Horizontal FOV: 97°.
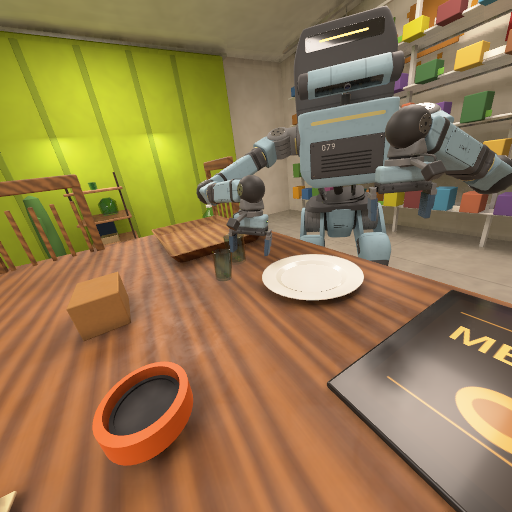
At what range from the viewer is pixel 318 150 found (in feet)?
3.144

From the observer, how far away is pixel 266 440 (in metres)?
0.282

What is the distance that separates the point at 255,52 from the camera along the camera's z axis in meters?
4.037

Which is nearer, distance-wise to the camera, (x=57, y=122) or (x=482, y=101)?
(x=482, y=101)

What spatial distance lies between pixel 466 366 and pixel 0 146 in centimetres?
459.4

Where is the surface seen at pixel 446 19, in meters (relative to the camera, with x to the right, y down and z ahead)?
(1.713, -2.126, 2.014)

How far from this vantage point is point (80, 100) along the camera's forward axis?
3083 mm

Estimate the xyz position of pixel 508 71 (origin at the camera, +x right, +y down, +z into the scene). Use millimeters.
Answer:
(2451, -1791, 2174)

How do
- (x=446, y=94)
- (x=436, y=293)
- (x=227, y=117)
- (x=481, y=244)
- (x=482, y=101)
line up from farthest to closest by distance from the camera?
(x=227, y=117) → (x=446, y=94) → (x=481, y=244) → (x=482, y=101) → (x=436, y=293)

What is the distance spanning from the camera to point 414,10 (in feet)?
8.562

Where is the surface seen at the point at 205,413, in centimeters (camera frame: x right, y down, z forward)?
(-7.3, 22.7, 32.3)

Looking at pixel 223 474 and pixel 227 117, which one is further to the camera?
pixel 227 117

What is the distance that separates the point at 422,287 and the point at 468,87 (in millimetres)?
3288

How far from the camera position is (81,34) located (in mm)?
2975

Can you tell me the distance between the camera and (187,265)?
33.91 inches

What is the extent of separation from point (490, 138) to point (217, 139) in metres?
3.767

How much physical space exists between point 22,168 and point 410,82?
4.952 meters

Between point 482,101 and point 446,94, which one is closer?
point 482,101

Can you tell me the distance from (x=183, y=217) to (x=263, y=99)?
294.1 centimetres

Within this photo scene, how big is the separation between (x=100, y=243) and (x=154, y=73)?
3570mm

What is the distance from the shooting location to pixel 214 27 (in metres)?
3.187

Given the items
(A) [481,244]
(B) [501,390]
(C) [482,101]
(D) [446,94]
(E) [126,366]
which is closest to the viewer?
(B) [501,390]

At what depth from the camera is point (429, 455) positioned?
24.2 centimetres
